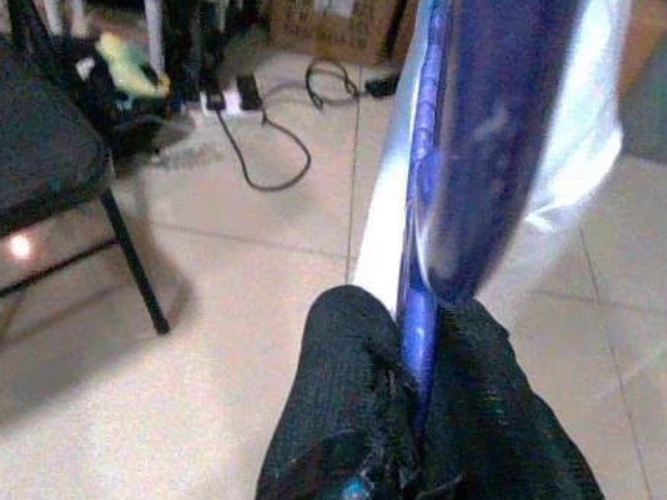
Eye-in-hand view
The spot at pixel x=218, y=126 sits 131.1 centimetres from the camera.
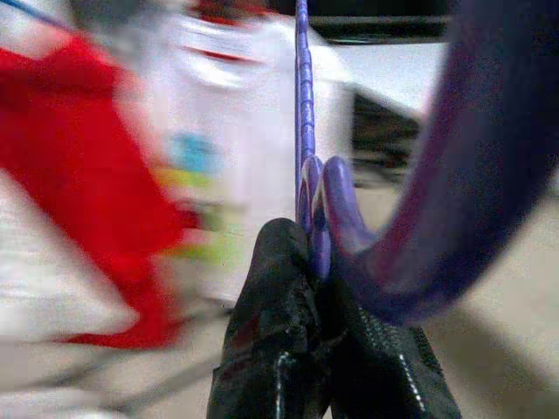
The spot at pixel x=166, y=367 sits 87.1 centimetres from the camera.
